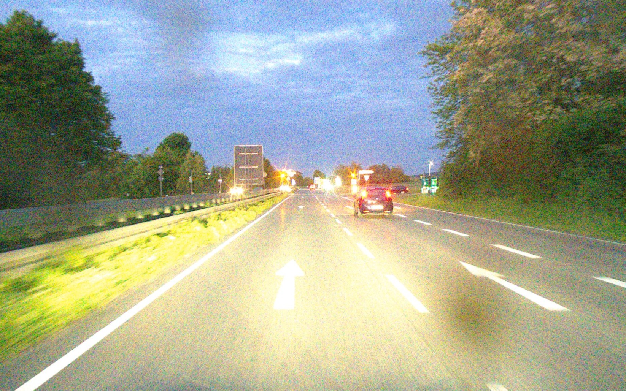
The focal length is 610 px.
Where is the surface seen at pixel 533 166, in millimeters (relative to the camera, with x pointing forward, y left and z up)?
(35781, -12792, 1604)

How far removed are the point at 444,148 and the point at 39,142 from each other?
28183 mm

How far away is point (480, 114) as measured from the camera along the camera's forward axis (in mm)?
36596

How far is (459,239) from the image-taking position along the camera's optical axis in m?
18.3

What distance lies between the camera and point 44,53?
40.7 meters

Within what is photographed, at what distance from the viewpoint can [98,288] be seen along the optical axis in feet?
25.3

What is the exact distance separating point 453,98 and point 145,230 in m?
36.5

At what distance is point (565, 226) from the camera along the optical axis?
23.7 m

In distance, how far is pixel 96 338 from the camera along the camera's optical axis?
6.13 metres

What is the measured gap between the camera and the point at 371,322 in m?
7.01

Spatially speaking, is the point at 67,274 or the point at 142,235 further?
the point at 142,235

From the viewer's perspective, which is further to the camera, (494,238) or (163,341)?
(494,238)

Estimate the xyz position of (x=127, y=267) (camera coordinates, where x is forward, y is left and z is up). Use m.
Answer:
(9.12, 2.76, -1.01)

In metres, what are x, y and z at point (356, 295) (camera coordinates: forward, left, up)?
(8.81, -0.62, -1.37)

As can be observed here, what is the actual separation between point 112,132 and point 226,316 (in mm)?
46824

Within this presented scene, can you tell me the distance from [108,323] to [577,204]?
26610 mm

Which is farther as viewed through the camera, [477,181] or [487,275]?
[477,181]

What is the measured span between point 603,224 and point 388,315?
1889 cm

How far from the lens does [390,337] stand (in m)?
6.36

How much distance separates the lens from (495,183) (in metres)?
42.5

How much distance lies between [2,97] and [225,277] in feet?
94.0

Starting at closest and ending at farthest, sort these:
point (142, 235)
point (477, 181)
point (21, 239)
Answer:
point (21, 239) < point (142, 235) < point (477, 181)

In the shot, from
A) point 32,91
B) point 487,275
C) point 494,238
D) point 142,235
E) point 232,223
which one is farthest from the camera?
point 32,91
